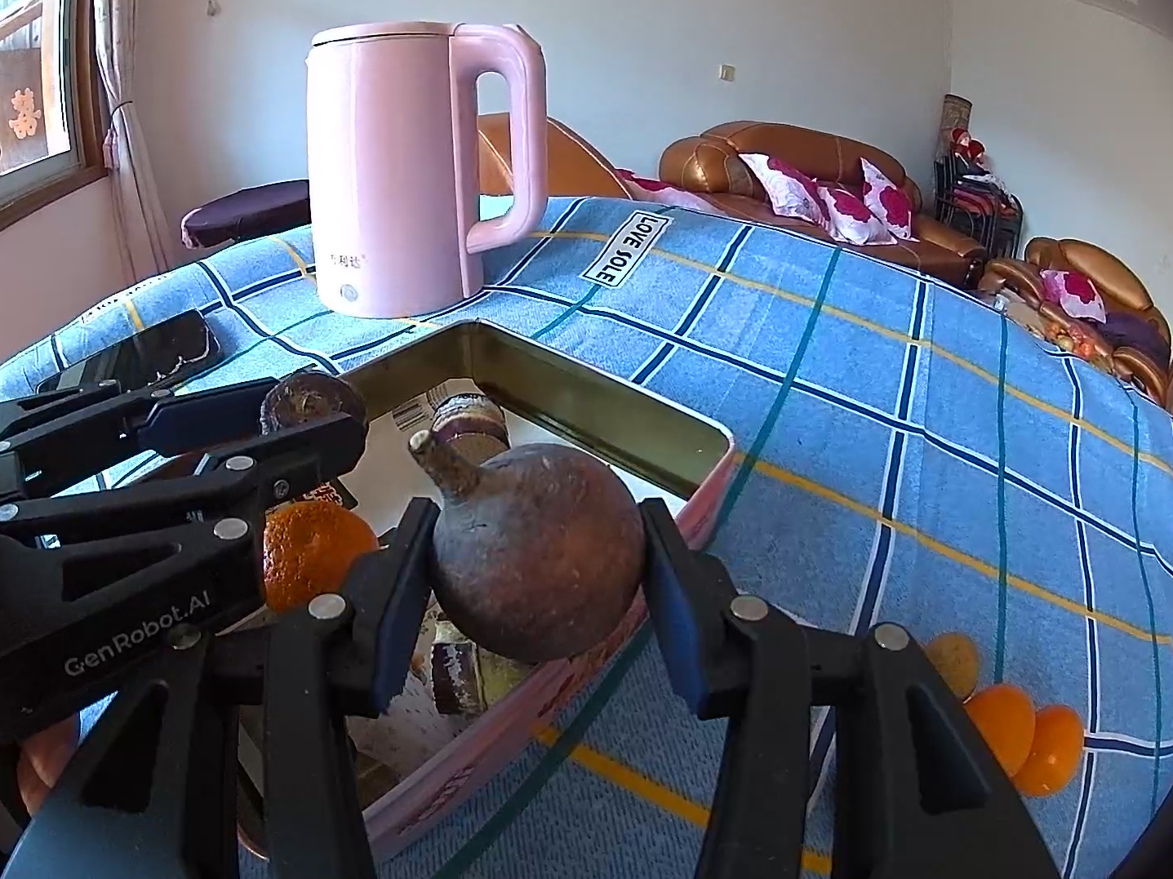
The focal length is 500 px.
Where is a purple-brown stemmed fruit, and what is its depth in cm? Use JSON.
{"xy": [538, 541], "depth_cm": 8.7}
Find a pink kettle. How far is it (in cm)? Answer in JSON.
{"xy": [397, 228], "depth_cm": 33.1}
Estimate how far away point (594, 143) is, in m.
2.243
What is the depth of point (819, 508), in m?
0.200
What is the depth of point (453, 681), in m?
0.115
